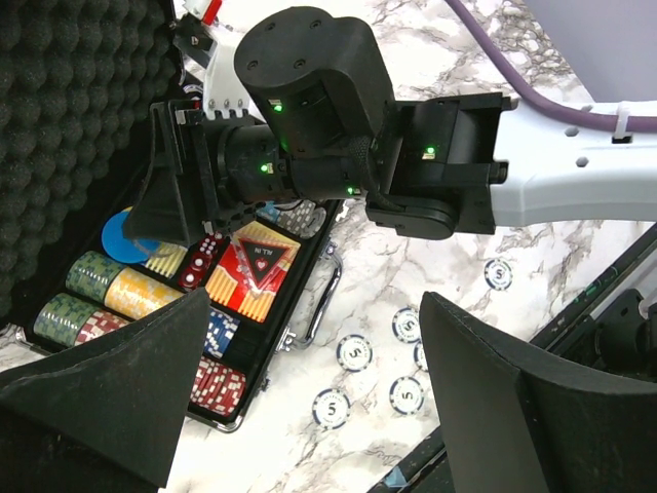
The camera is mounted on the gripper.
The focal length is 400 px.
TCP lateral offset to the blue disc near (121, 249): left 185 millimetres
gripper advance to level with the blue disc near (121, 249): 155 millimetres
